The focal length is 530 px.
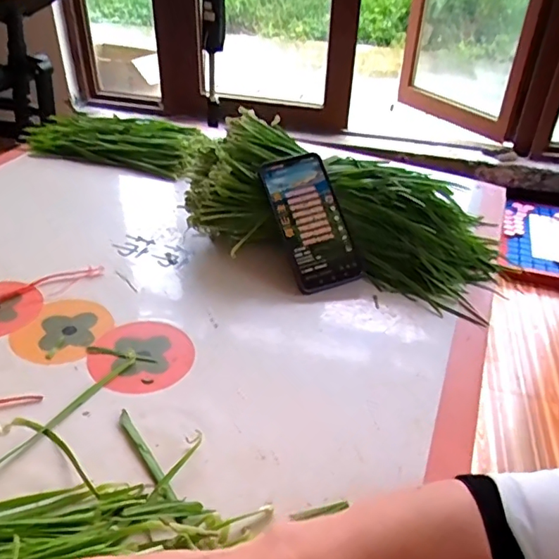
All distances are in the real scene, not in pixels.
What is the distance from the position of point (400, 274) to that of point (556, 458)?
946 millimetres

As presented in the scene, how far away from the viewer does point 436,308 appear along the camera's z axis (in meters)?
0.571

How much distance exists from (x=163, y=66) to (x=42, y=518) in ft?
8.041

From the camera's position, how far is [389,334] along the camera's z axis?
0.535m

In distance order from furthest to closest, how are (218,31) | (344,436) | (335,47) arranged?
1. (335,47)
2. (218,31)
3. (344,436)

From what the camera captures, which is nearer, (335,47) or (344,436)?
(344,436)

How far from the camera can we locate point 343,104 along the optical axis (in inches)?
88.58

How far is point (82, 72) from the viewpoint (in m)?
2.524

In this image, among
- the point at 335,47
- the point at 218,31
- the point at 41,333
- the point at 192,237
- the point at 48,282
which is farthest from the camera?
the point at 335,47

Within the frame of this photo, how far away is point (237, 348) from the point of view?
501 mm

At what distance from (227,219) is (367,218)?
0.164 meters

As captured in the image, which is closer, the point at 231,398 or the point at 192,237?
the point at 231,398

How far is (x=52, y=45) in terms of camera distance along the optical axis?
2332 mm

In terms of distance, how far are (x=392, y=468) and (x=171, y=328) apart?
0.250 metres

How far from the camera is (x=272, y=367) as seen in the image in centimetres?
48.3

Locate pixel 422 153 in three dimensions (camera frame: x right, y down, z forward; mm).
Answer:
(645, -566, 2378)

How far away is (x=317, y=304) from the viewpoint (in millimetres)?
559

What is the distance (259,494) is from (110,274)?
0.319 meters

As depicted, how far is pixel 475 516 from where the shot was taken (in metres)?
0.311

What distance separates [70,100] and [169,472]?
8.308 feet

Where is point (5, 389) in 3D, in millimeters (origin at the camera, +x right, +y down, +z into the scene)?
(-240, 97, 463)

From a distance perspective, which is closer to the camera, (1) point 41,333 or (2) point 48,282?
(1) point 41,333

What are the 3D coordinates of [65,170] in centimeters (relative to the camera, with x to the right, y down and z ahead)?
(-33.3, -16.9, 82.3)
